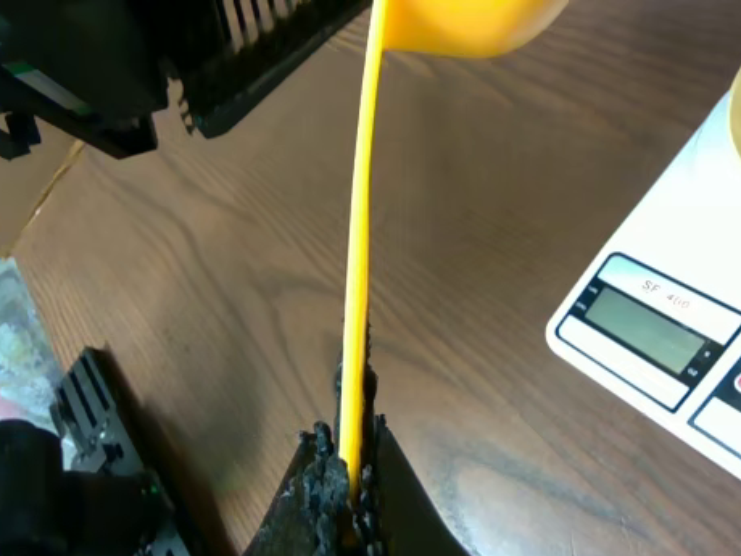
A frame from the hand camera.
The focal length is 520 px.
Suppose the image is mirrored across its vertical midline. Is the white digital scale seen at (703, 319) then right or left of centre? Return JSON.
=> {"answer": "left"}
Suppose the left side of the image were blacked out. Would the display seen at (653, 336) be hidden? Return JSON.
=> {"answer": "no"}
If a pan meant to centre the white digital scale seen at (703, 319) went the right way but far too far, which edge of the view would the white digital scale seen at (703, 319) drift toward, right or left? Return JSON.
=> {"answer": "left"}
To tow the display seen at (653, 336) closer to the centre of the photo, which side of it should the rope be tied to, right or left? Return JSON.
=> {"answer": "left"}
